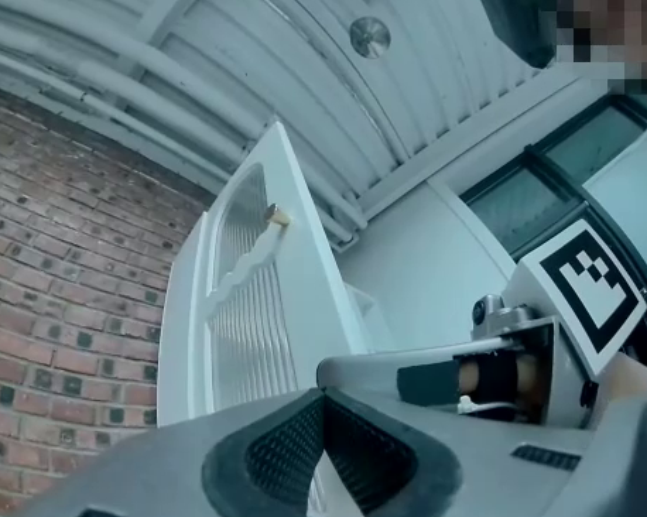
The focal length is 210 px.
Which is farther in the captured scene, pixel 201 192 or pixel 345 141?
pixel 345 141

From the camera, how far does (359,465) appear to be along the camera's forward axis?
0.218 ft

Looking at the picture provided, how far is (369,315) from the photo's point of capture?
1131mm

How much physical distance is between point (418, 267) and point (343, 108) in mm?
1200

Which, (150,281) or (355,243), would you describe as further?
(355,243)

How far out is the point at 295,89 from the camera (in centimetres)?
114.7

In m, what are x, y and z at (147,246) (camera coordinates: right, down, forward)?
(-0.619, -0.059, 0.626)

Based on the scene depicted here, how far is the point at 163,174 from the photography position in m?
0.88

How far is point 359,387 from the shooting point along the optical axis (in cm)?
9.1

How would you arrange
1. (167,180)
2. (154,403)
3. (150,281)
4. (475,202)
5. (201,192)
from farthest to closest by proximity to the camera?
(475,202) → (201,192) → (167,180) → (150,281) → (154,403)

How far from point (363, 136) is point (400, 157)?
1.326 ft

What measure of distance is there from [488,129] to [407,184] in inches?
32.62

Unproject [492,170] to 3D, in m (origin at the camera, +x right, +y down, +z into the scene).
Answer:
(1.435, -0.795, 1.522)

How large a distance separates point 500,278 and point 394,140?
1.25 metres

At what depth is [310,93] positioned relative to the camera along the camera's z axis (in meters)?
1.19

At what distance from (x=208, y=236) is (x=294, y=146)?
123.8cm

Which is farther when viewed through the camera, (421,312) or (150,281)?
(421,312)

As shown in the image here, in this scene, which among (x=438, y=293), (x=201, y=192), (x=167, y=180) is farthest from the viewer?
(x=438, y=293)

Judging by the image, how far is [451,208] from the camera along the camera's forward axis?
1.43 m

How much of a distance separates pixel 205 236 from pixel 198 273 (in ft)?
0.33

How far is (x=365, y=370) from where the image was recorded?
0.306ft

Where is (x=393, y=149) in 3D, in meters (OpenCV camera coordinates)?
(0.568, -0.906, 1.641)

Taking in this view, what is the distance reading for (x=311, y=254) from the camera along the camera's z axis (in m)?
0.17
